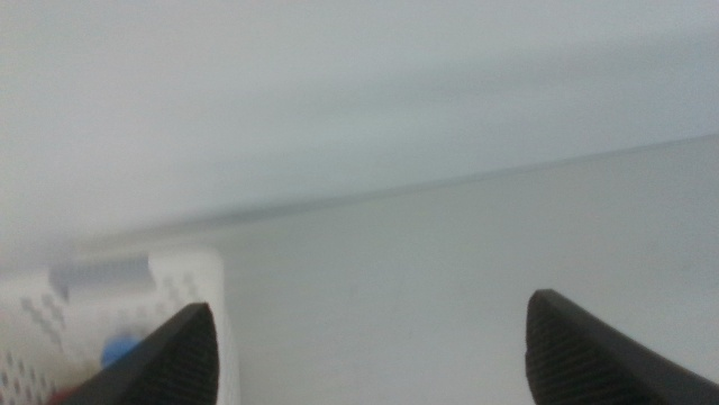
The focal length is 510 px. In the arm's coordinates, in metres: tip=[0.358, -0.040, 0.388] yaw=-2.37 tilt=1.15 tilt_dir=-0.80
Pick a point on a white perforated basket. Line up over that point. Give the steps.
White perforated basket: at (75, 304)
Going straight down, the gripper lands: below the image
Gap right in the image ≈ -0.241 m
Gap up in the image ≈ 0.176 m
Image right, in the arm's axes = (cos(yaw), sin(yaw)) = (cos(-2.37), sin(-2.37)) = (-0.717, -0.697)
Image up, in the arm's axes = (-sin(yaw), cos(yaw)) = (0.697, -0.717)
Move = gap right × image right + gap up × image up = -0.241 × (-0.717, -0.697) + 0.176 × (0.697, -0.717) = (0.295, 0.042) m
Goal = tip + move = (0.358, -0.040) + (0.295, 0.042) = (0.653, 0.002) m
Distance to move = √(0.295² + 0.042²) = 0.298 m
Lined up already (within 0.02 m)? 0.298 ≥ 0.02, so no
